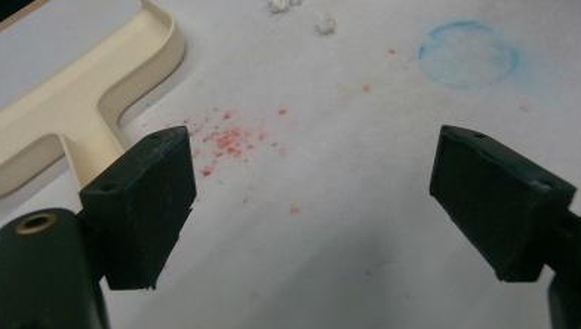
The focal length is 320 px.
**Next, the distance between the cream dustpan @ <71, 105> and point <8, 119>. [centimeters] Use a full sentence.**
The actual distance between the cream dustpan @ <71, 105> and point <8, 119> is close to 5.7 cm.

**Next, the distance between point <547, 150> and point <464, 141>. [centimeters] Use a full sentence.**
The actual distance between point <547, 150> and point <464, 141> is close to 6.8 cm.

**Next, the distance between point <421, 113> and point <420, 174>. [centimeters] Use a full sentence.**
The actual distance between point <421, 113> and point <420, 174> is close to 3.3 cm.

